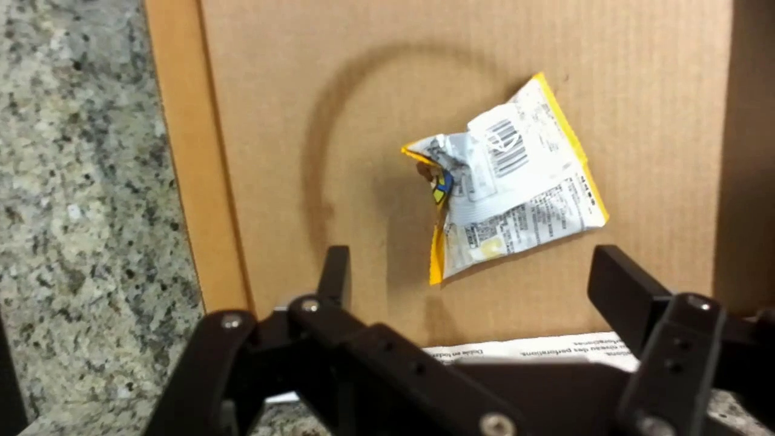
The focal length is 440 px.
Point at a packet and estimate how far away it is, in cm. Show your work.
Location: (507, 170)
Endpoints: (433, 197), (580, 146)
Size in the image = √((580 - 433)² + (197 - 146)²) = 156 px
True size ≈ 8.4 cm
Depth = focal length × true size / size in the image = 440 × 8.4 / 156 = 23.7 cm
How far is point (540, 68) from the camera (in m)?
0.240
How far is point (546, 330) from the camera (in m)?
0.271
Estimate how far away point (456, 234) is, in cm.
23.6
